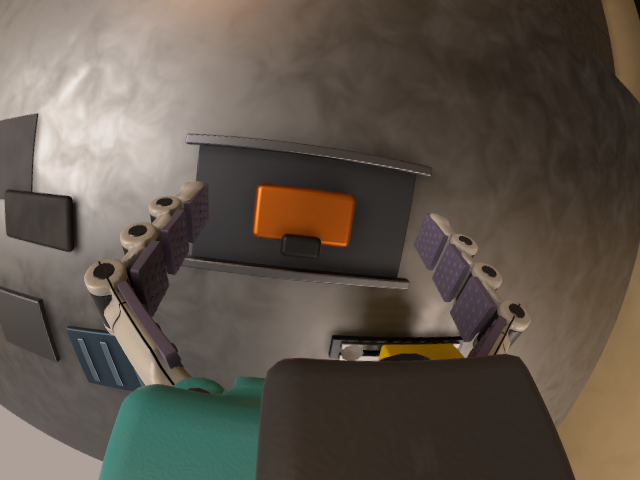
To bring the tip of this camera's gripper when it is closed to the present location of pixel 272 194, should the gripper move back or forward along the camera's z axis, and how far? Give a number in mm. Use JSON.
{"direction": "forward", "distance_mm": 93}

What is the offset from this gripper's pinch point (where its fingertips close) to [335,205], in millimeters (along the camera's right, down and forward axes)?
(15, -17, 100)

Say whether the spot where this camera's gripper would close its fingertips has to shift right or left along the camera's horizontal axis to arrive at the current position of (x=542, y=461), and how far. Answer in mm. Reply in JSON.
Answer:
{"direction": "right", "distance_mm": 22}

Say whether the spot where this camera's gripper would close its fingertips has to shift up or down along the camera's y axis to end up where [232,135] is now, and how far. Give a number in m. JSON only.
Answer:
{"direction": "up", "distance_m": 0.090}

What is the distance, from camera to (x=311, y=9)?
0.234 meters

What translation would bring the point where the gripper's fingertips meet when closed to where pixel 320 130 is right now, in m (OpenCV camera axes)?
(0.002, -0.094, 0.117)

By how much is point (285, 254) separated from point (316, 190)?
62 millimetres

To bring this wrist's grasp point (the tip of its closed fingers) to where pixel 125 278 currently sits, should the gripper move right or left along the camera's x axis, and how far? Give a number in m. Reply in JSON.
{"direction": "left", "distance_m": 0.059}

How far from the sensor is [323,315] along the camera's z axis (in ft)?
1.021

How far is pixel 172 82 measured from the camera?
0.239 metres

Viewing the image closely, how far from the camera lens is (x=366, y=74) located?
0.256m

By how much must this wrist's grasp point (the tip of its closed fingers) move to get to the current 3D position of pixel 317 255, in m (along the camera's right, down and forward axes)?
(-0.001, 0.027, 0.098)

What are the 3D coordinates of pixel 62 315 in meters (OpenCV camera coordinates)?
(-0.369, 0.108, 0.282)

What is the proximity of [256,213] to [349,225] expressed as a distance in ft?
0.273

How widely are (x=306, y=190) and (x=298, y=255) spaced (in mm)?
57

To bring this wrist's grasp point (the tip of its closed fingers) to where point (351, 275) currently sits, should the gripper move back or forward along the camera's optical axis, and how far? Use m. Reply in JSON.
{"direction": "forward", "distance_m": 0.135}

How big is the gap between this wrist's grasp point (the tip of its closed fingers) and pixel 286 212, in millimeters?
102

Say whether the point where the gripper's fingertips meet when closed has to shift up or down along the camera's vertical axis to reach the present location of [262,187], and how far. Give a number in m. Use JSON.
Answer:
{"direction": "up", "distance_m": 0.032}

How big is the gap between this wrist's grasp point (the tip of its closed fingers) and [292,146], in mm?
123

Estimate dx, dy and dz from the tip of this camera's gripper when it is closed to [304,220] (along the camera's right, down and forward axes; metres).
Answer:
(-0.013, -0.004, 0.101)
